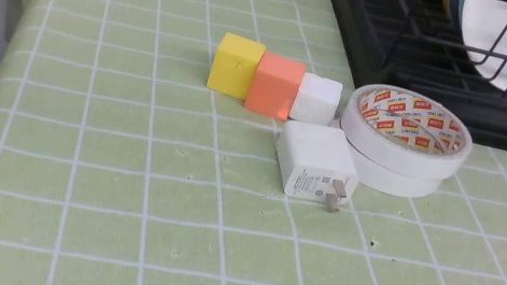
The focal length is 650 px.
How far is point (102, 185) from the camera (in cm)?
41.4
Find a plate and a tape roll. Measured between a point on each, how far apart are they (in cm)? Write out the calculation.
Plate: at (486, 17), depth: about 59.4 cm
Tape roll: at (402, 130), depth: about 52.8 cm
Gap across the image: about 14.6 cm
Depth gap = 59.4 - 52.8 = 6.6 cm
Total distance = sqrt(gap across the image^2 + depth gap^2) = sqrt(14.6^2 + 6.6^2) = 16.0 cm
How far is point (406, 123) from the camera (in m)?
0.524
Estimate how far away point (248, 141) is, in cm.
48.5
